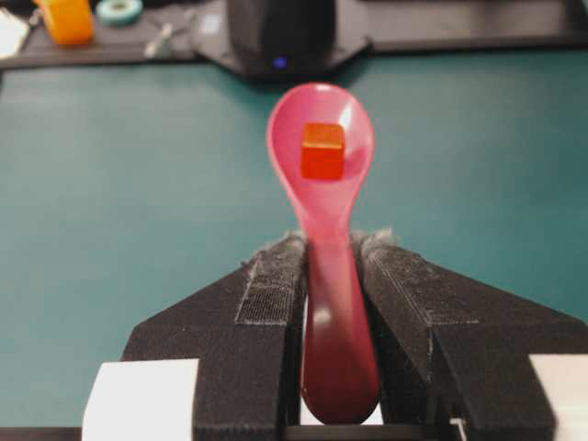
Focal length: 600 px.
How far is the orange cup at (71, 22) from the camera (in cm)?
65.1
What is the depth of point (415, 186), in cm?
52.9
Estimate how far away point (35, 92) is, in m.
0.638
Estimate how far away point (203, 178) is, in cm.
54.1
